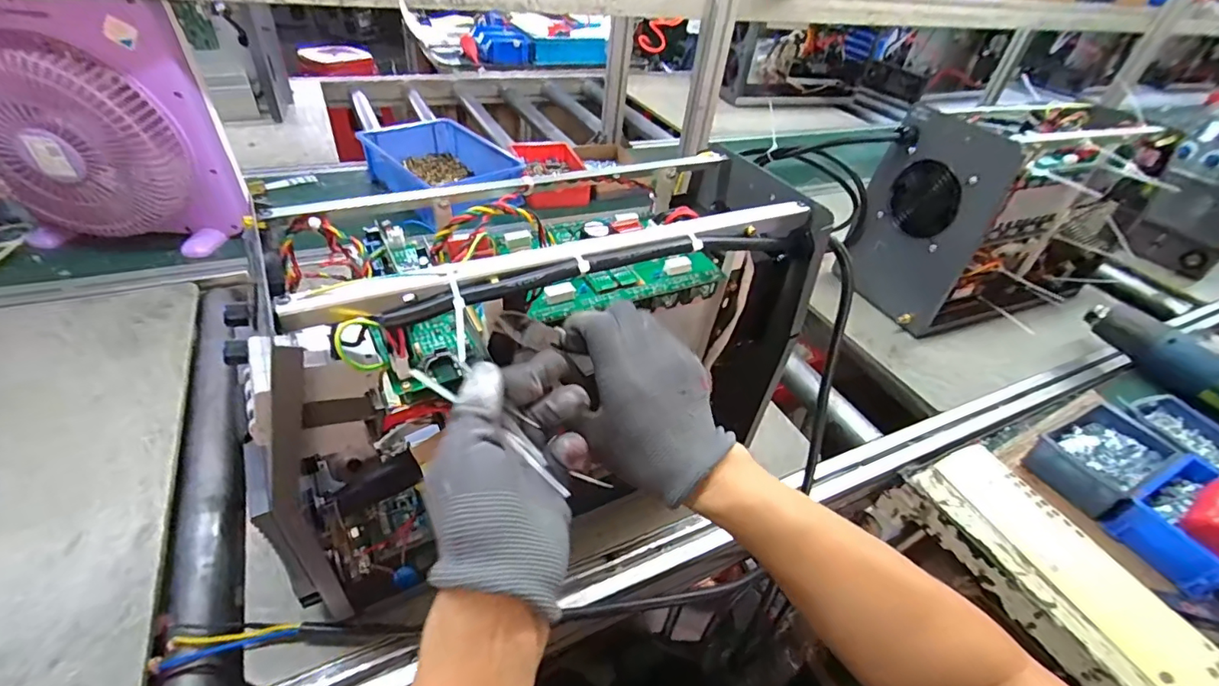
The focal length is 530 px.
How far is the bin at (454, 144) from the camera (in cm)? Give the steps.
Opposite edges: (406, 223), (514, 155)
True span ≈ 25.0 cm
Apparent span = √((514 − 406)² + (223 − 155)²) = 128 px
Depth = focal length × true span / apparent span = 530 × 25.0 / 128 = 103.5 cm
